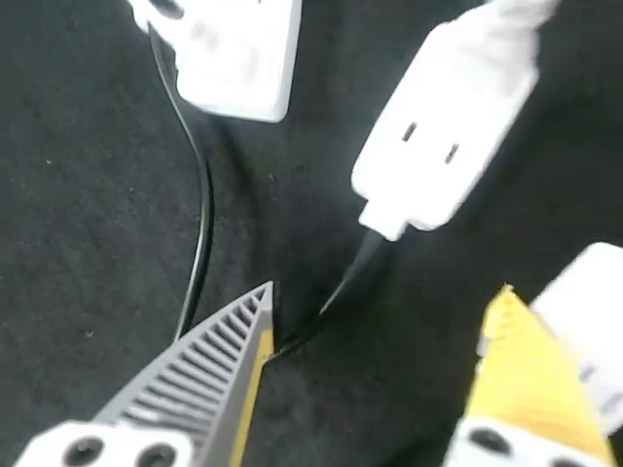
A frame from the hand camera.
1. how far is the surface at (568, 59) from the surface at (511, 428) in real life
Give it in inches. A rough figure will do.
About 4 inches.
2. Estimate the camera's range to the surface at (406, 426). Give it in inches. A rough figure will do.
About 5 inches.
3. Range to the surface at (224, 329), in inches? A rough figure will do.
About 4 inches.
4. Guess how far the surface at (358, 295) is from the lens. Give it in inches. A rough figure will do.
About 5 inches.
5. need distance the surface at (224, 329) to the surface at (52, 59)
Give it in inches. A rough figure will do.
About 4 inches.
6. The surface at (511, 428) or the surface at (568, 59): which one is nearer the camera?
The surface at (511, 428).
7. What is the depth value of the surface at (52, 59), in inches? A rough figure will do.
About 6 inches.
8. Would the surface at (91, 377) be more than 9.3 inches from the camera in this shot?
No.
